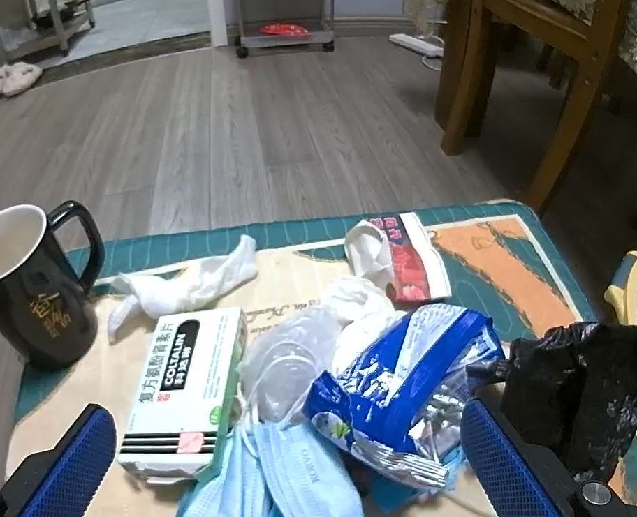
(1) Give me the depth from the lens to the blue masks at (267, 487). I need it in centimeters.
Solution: 21.2 cm
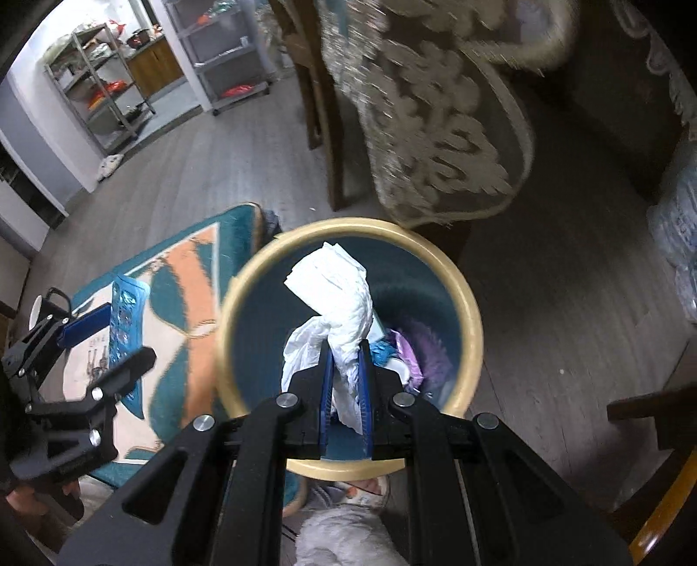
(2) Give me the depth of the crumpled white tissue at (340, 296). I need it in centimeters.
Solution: 14.1 cm
